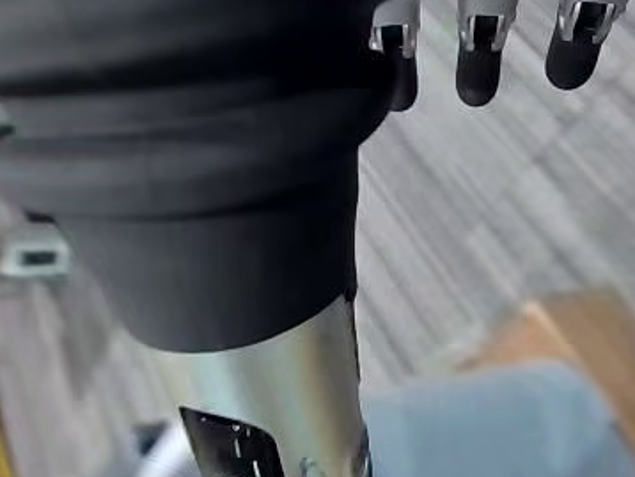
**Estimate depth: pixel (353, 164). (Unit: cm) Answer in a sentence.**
From where the picture was taken, pixel (353, 164) is about 7.1 centimetres away.

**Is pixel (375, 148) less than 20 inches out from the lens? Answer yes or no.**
no

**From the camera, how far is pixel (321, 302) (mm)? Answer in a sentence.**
The distance from the camera to pixel (321, 302) is 74 millimetres.

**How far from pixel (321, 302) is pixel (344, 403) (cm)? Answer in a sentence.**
Going straight from pixel (344, 403) to pixel (321, 302) covers 1.7 centimetres.

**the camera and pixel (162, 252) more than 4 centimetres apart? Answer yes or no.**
yes

